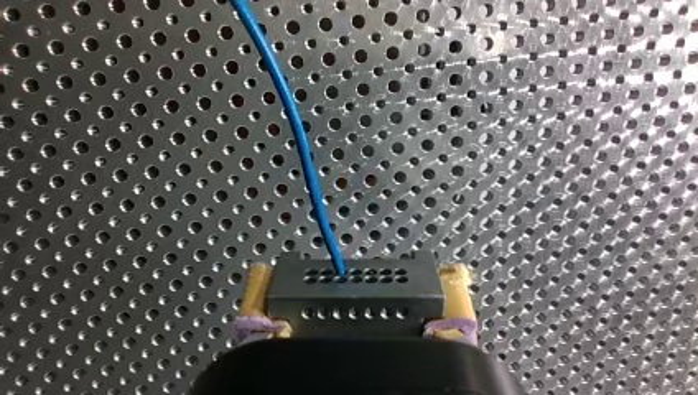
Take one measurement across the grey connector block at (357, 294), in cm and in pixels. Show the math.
Actual span ~ 3.5 cm
Opposite edges: (268, 296), (441, 294)
Apparent span = sqrt((441 - 268)**2 + (296 - 294)**2) = 173 px
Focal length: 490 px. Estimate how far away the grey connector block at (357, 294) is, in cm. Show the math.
Distance from the camera = focal length * actual span / apparent span = 490 * 3.5 / 173 = 9.9 cm
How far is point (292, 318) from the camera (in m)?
0.103
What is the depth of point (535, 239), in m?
0.343
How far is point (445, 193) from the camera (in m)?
0.328
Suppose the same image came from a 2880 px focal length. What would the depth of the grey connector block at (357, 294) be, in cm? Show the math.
Distance from the camera = focal length * actual span / apparent span = 2880 * 3.5 / 173 = 58.3 cm
